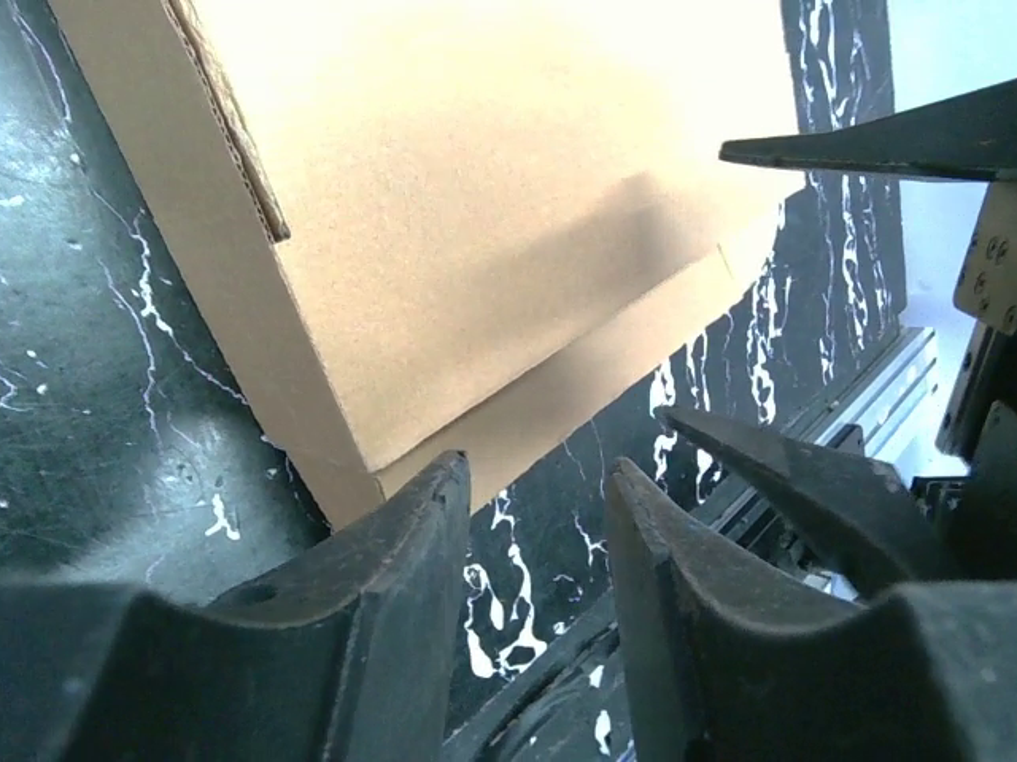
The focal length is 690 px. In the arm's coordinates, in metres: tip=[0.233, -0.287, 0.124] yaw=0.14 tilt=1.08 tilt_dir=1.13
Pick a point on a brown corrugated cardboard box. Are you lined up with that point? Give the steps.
Brown corrugated cardboard box: at (456, 215)
Where the gripper would land, going straight down: (415, 448)
Gap right in the image ~ 0.011 m
Gap up in the image ~ 0.062 m
Image right, in the arm's axes = (cos(yaw), sin(yaw)) = (cos(0.14), sin(0.14)) = (0.990, 0.140)
Image up, in the arm's axes = (-sin(yaw), cos(yaw)) = (-0.140, 0.990)
Move = gap right * image right + gap up * image up = 0.011 * (0.990, 0.140) + 0.062 * (-0.140, 0.990) = (0.002, 0.063) m
New position = tip + move = (0.233, -0.287) + (0.002, 0.063) = (0.235, -0.224) m
Distance to move = sqrt(0.002**2 + 0.063**2) = 0.063 m
Lined up (within 0.02 m)? 0.063 >= 0.02, so no
